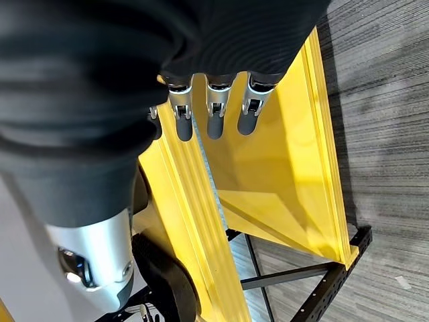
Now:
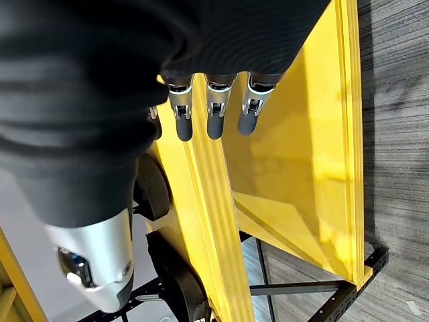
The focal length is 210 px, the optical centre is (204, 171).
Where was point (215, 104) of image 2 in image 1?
on the gripper
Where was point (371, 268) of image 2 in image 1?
[356, 247]
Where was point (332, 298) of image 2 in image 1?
[323, 280]
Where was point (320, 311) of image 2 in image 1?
[313, 294]
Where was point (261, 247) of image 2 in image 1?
[252, 245]
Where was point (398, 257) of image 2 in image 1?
[381, 234]
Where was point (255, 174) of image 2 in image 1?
[236, 169]
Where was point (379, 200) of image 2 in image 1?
[356, 180]
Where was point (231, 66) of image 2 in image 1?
on the gripper
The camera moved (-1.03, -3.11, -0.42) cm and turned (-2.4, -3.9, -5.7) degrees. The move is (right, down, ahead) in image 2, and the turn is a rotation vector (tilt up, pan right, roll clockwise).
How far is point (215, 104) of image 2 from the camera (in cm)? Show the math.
Same point in image 1: it moves with the camera, so can't triangulate
Depth by eye ~ 15.1 cm
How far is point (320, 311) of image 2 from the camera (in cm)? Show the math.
Same point in image 1: (313, 294)
Lens distortion: small
With the camera's turn undone = (313, 294) rotated by (2.4, 3.9, 5.7) degrees = (316, 298)
Shift in y = 298 - 311 = -13 px
Pixels from centre = 298 - 171 = 127 px
Depth = (focal length * move down - pixels from centre * move ahead) / shift = (210 * (-3.11) - 127 * (-0.42)) / (-13) = (-653.1 - (-53.34)) / (-13) = -599.76 / (-13) = 46.1 cm
